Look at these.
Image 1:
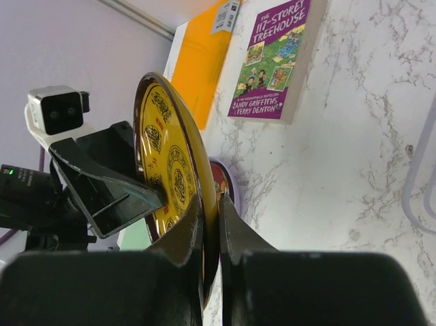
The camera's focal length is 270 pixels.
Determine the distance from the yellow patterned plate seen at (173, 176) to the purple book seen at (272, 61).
314 mm
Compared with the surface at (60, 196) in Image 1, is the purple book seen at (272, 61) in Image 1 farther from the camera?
Yes
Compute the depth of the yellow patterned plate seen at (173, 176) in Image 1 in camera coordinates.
189 mm
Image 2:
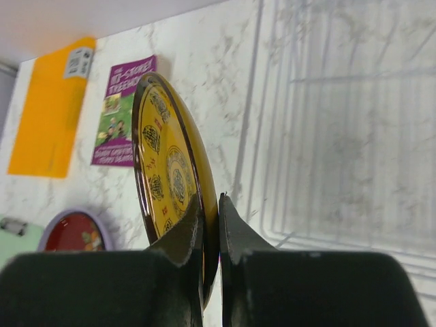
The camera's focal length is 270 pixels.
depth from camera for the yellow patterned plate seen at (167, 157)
198 mm
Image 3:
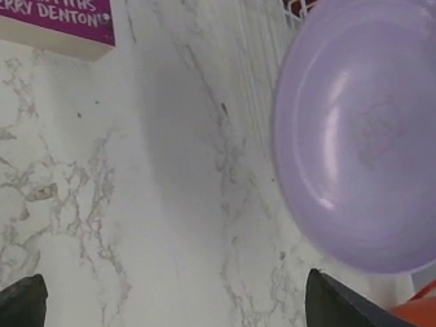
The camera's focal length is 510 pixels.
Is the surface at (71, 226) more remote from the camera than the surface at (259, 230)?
No
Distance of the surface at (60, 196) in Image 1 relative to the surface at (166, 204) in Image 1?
165 mm
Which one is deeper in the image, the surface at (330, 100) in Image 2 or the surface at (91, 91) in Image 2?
The surface at (91, 91) in Image 2
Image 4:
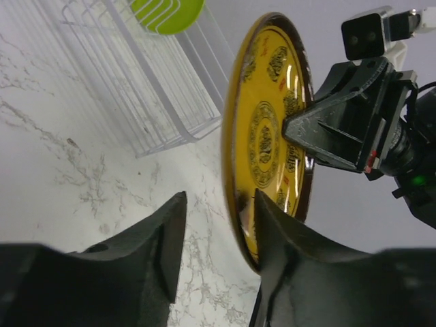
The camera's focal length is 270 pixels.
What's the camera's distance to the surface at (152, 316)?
73 mm
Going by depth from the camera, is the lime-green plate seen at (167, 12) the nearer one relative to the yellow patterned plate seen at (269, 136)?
No
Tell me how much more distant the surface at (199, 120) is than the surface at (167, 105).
271 mm
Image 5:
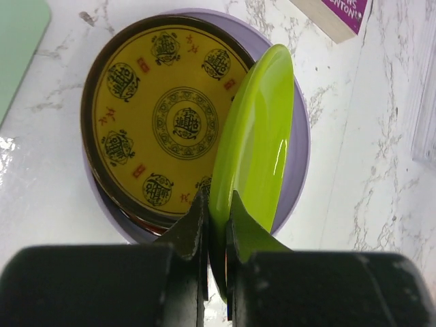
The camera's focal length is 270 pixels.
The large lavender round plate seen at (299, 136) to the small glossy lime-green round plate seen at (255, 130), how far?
94 mm
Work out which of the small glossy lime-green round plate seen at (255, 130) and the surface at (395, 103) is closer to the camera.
The small glossy lime-green round plate seen at (255, 130)
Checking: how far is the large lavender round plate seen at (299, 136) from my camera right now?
261 mm
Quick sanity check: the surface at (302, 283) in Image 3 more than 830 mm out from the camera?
No
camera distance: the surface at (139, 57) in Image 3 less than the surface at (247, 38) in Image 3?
Yes
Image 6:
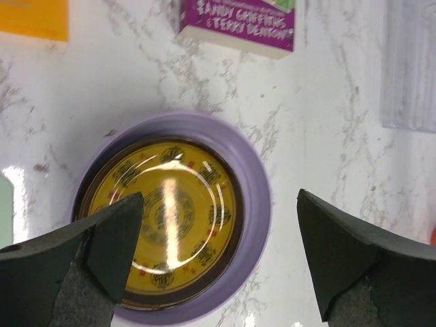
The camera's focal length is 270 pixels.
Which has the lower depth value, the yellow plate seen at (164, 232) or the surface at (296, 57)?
The yellow plate seen at (164, 232)
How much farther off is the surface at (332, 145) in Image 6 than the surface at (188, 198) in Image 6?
128 mm
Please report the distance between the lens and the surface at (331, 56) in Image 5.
318 mm
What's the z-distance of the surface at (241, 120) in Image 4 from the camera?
140 mm
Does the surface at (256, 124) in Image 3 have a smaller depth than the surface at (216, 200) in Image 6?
No
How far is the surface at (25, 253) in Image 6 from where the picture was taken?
68 mm
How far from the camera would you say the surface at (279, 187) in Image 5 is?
222 mm
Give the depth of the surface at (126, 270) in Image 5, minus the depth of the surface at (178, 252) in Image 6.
-221 mm
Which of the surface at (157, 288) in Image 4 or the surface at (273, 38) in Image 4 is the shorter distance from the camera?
The surface at (157, 288) in Image 4
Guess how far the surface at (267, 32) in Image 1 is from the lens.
450 mm
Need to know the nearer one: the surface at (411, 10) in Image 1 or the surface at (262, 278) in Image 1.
The surface at (262, 278) in Image 1
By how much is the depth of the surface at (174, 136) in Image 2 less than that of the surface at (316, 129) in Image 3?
161 mm
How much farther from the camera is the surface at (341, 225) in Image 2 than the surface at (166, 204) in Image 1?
89 mm
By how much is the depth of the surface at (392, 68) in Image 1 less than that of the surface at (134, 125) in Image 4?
99 mm
